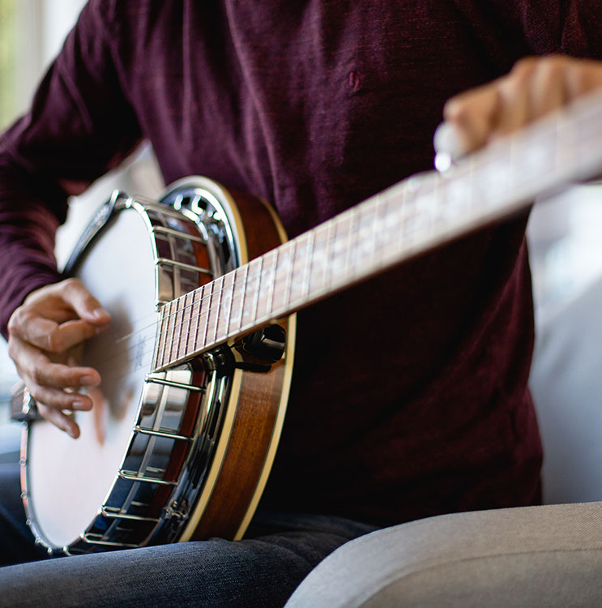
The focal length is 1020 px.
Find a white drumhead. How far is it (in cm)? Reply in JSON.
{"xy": [117, 396], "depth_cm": 80.4}
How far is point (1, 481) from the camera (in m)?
0.94
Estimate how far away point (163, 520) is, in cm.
75.7
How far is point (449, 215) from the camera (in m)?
0.54
